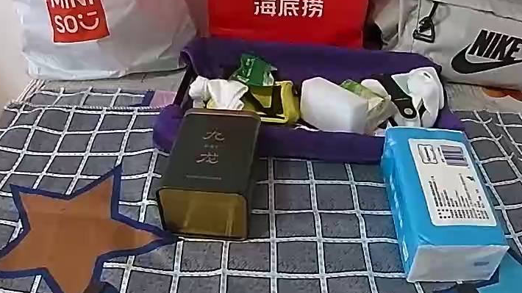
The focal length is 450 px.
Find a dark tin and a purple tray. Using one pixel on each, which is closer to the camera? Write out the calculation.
Dark tin: at (209, 175), depth ≈ 38.4 cm
Purple tray: at (338, 145), depth ≈ 48.4 cm
Depths: 38.4 < 48.4
Answer: dark tin
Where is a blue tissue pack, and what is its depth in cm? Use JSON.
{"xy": [440, 204], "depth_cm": 38.0}
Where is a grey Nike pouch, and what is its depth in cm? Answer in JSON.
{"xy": [481, 24], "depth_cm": 59.9}
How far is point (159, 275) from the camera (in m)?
0.376
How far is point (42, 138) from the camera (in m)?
0.501
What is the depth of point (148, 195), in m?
0.440
